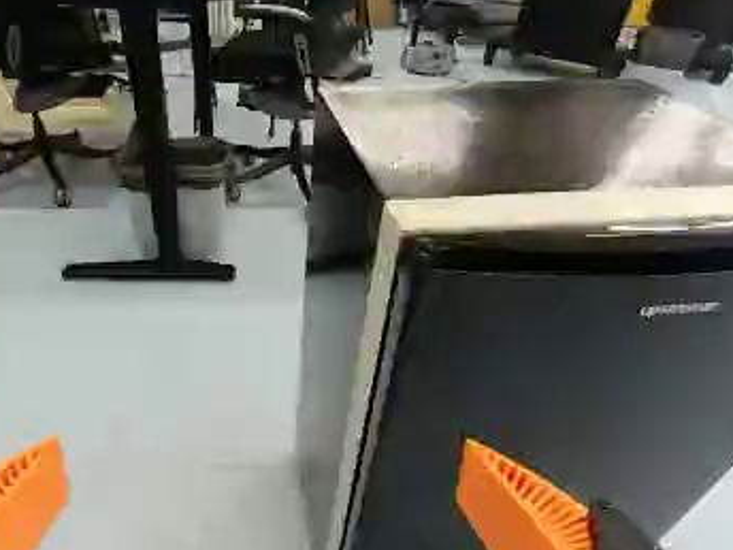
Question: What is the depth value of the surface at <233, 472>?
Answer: 1055 millimetres

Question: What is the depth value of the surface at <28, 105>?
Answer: 1797 millimetres

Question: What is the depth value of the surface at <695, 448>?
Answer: 635 millimetres

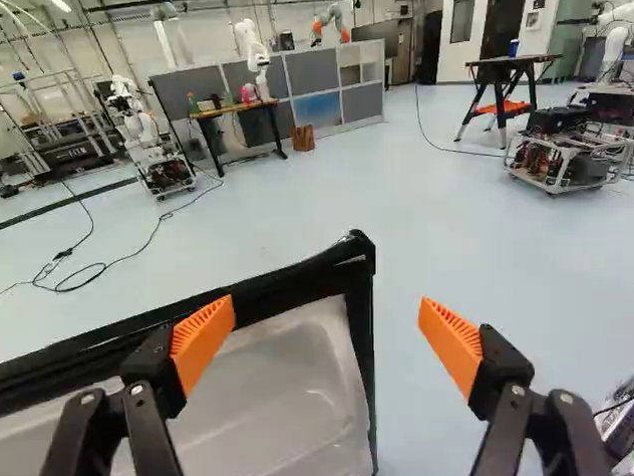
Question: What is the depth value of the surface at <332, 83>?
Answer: 3722 millimetres

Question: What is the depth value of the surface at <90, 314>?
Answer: 1413 millimetres

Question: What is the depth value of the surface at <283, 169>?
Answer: 3023 millimetres

